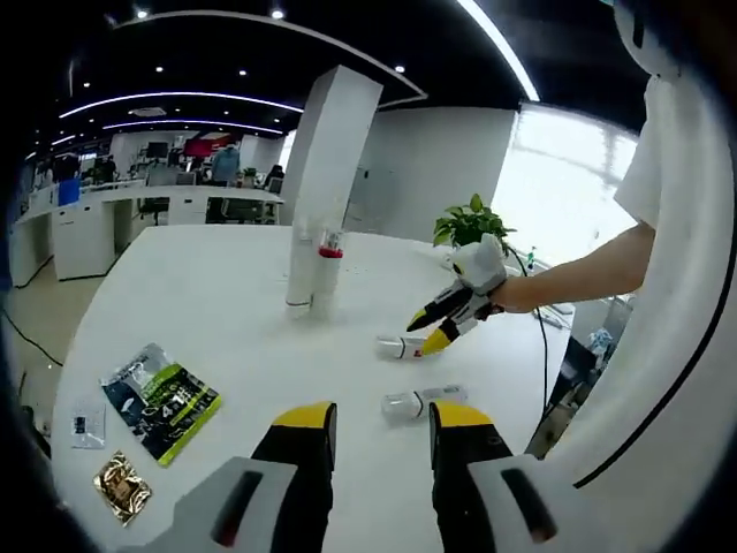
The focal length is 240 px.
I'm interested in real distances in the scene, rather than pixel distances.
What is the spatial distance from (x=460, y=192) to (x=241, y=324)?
2.688 m

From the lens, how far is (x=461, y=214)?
1200 millimetres

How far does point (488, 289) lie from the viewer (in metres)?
0.347

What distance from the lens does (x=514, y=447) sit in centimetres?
24.5

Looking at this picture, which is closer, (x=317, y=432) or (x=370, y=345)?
(x=317, y=432)

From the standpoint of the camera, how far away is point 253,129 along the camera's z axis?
14.101 feet

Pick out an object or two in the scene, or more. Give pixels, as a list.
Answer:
- green packet (161, 401)
- gold sachet (121, 487)

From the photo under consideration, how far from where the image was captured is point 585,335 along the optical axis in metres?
1.500

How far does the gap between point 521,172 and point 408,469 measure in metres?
2.697

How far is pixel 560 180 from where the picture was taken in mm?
1702

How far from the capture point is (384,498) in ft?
0.557

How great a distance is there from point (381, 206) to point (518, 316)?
9.379 ft

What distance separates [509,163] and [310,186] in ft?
7.178

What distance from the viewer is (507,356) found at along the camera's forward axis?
0.477 meters

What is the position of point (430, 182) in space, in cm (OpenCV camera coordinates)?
(61.9, -133.5, 272.8)

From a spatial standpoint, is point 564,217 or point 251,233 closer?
point 251,233

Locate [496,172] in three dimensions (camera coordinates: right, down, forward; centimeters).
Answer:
(124.9, -127.0, 215.0)

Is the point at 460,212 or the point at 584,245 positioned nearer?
the point at 460,212
